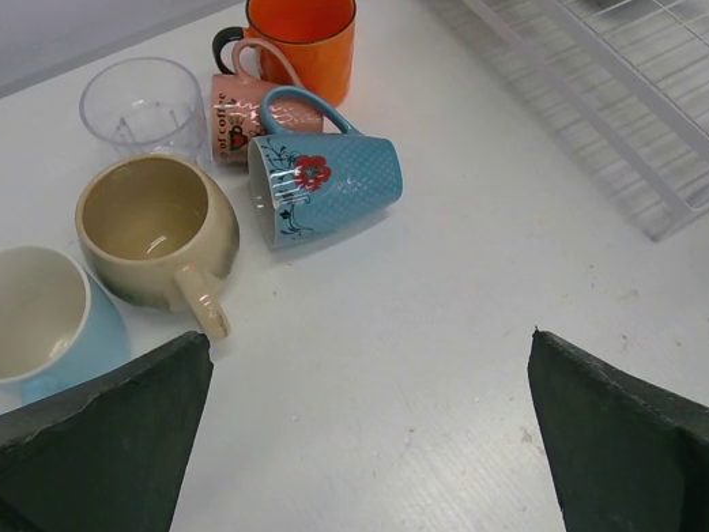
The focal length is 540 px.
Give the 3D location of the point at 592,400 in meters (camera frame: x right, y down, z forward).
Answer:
(0.047, 0.027, 0.104)

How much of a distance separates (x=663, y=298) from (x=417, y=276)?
201mm

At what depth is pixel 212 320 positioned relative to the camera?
331 millimetres

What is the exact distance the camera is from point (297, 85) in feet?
1.41

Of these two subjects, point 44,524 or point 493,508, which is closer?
point 44,524

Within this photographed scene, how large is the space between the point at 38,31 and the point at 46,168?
138 mm

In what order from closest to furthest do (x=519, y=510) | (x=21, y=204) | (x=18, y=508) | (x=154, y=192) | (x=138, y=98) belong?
1. (x=18, y=508)
2. (x=519, y=510)
3. (x=154, y=192)
4. (x=138, y=98)
5. (x=21, y=204)

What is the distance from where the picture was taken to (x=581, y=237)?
0.44 m

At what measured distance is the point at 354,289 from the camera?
1.367ft

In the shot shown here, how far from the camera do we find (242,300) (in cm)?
41.0

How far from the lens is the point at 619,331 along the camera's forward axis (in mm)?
406

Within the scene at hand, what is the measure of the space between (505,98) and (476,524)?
378 mm

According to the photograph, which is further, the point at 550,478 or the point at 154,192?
the point at 154,192

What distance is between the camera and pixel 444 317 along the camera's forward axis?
408 millimetres

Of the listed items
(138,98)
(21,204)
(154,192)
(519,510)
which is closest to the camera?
(519,510)

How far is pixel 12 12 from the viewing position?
1.551ft

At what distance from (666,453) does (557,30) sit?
1.897 feet

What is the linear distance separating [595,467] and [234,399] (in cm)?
30.8

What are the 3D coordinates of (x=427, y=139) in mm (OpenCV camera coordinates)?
(67, -115, 486)

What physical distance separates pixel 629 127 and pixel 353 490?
1.358ft

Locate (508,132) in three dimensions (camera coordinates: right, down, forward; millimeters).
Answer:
(143, -124, 493)

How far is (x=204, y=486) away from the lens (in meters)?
0.35
